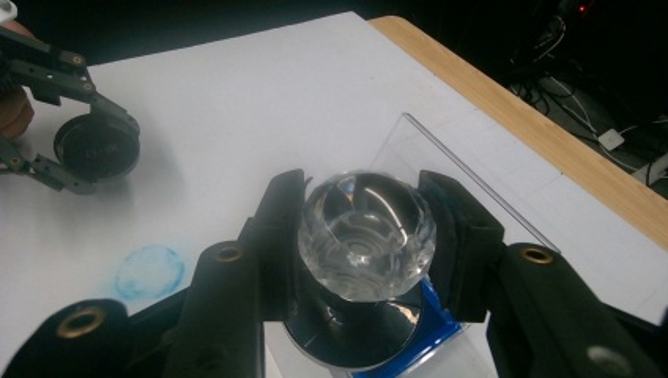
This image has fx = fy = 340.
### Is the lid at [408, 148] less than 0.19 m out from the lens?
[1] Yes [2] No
2

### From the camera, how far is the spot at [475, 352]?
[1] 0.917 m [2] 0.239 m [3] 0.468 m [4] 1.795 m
2

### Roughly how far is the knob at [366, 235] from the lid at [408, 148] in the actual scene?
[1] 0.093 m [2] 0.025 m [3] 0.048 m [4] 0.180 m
4

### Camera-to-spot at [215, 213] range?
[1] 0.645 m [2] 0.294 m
2

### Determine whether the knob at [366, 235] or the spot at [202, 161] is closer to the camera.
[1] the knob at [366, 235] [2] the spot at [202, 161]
1

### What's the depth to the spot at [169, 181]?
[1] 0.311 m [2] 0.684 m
1

